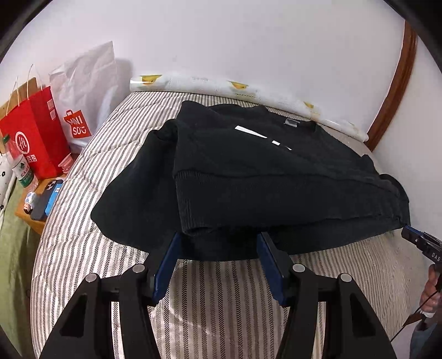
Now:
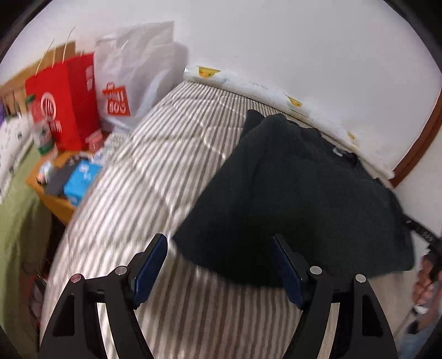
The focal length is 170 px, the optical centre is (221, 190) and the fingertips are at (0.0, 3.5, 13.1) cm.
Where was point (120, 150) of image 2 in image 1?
[74, 166]
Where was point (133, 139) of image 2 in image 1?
[84, 155]
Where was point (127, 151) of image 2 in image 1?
[79, 166]
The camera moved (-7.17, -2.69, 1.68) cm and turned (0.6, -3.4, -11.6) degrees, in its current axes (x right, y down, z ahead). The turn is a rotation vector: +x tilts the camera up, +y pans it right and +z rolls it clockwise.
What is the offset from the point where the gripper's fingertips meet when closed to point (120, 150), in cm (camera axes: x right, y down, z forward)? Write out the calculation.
Match in image 1: (74, 166)
Lens distortion: too large to triangulate
Depth by eye ≈ 18.0 cm
Right of the camera ≈ -12.5 cm
Down from the camera ≈ -5.0 cm
From the fingertips = (right, down, depth) - fingertips = (-12.5, -5.0, 18.0) - (0.0, 3.5, 13.1) = (-12.5, -8.5, 4.9) cm
Would closing now pinch that exact spot? no
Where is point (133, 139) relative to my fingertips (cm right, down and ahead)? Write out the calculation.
Match in image 1: (84, 155)
Lens distortion: too large to triangulate
Depth by eye ≈ 19.6 cm
Right of the camera ≈ -11.6 cm
Down from the camera ≈ -6.7 cm
From the fingertips = (right, down, depth) - fingertips = (-11.6, -6.7, 19.6) - (0.0, 3.5, 13.1) = (-11.6, -10.2, 6.5) cm
Would closing now pinch that exact spot? no
